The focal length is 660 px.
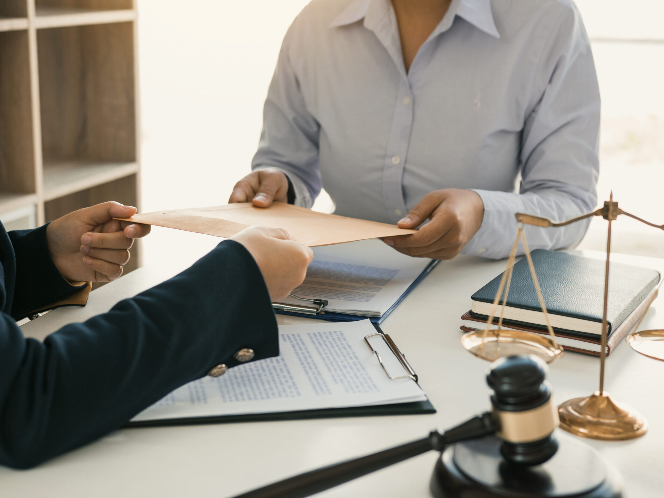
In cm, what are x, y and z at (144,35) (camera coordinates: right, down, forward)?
(-121, -137, 422)

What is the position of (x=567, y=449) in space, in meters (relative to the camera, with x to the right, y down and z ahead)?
(0.22, 0.18, 0.61)

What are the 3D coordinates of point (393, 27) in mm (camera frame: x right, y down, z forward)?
(143, -518, 1542)

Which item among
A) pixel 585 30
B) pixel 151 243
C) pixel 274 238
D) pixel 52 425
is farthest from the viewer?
pixel 151 243

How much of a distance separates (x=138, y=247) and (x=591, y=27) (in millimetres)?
2685

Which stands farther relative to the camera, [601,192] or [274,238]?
[601,192]

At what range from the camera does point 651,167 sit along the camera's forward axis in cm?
400

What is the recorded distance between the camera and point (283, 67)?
171cm

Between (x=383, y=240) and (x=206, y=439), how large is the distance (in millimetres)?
551

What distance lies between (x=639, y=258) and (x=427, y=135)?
1.73 feet

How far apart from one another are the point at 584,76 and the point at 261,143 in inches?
31.8

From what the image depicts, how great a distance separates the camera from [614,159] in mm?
4066

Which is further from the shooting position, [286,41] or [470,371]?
[286,41]

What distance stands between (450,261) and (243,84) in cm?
340

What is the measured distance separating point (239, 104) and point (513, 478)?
420cm

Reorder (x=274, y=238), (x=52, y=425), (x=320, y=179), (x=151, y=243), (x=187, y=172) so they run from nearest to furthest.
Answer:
(x=52, y=425)
(x=274, y=238)
(x=320, y=179)
(x=151, y=243)
(x=187, y=172)

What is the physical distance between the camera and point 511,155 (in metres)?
1.54

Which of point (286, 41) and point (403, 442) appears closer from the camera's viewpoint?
point (403, 442)

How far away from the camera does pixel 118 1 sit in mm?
2273

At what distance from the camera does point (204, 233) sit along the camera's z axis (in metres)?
0.98

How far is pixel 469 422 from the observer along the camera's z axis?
57 cm

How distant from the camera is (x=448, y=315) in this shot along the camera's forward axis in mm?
1041

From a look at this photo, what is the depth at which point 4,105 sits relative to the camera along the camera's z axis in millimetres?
1879
